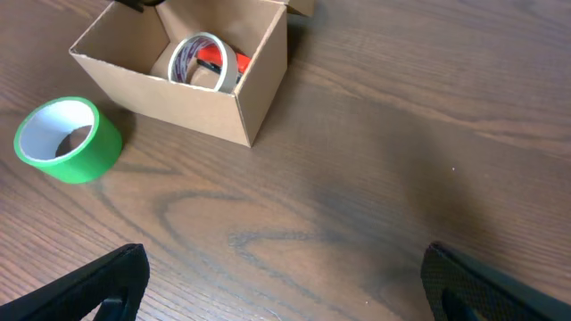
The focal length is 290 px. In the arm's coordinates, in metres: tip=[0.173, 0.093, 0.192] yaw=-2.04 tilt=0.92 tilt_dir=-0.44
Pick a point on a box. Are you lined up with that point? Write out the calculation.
Box: at (123, 48)
Going straight down, the gripper lands at: (292, 297)
Gap right in the picture ~ -0.205 m
Gap up in the picture ~ 0.273 m
Picture right, in the arm's axes = (cos(yaw), sin(yaw)) = (cos(-2.04), sin(-2.04)) = (-0.452, -0.892)
Picture up, in the arm's axes = (-sin(yaw), cos(yaw)) = (0.892, -0.452)
Move = gap right * picture right + gap up * picture up = -0.205 * (-0.452, -0.892) + 0.273 * (0.892, -0.452) = (0.336, 0.059) m
Target = tip + move = (0.173, 0.093) + (0.336, 0.059) = (0.509, 0.152) m
Length of the move = sqrt(0.336**2 + 0.059**2) = 0.341 m
Lined up (within 0.02 m)? 0.341 >= 0.02, so no
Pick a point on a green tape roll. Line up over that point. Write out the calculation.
Green tape roll: at (68, 112)
Going straight down, the gripper lands at: (292, 297)
Gap right in the picture ~ -0.266 m
Gap up in the picture ~ 0.195 m
Picture right, in the arm's axes = (cos(yaw), sin(yaw)) = (cos(-2.04), sin(-2.04)) = (-0.452, -0.892)
Picture up, in the arm's axes = (-sin(yaw), cos(yaw)) = (0.892, -0.452)
Move = gap right * picture right + gap up * picture up = -0.266 * (-0.452, -0.892) + 0.195 * (0.892, -0.452) = (0.294, 0.149) m
Target = tip + move = (0.173, 0.093) + (0.294, 0.149) = (0.467, 0.242) m
Length of the move = sqrt(0.294**2 + 0.149**2) = 0.330 m
Lined up before moving (within 0.02 m)? 0.330 >= 0.02, so no
